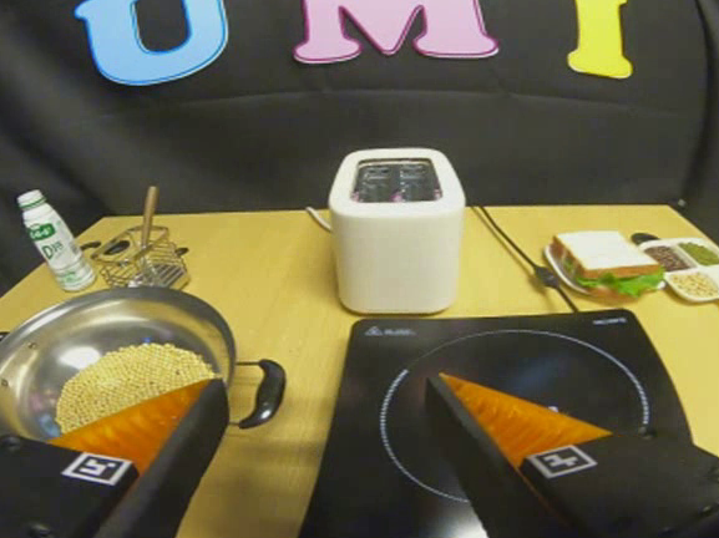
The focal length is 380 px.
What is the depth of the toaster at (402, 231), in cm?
34.5
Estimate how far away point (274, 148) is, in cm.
71.7
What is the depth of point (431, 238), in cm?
32.1
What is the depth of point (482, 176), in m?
0.669
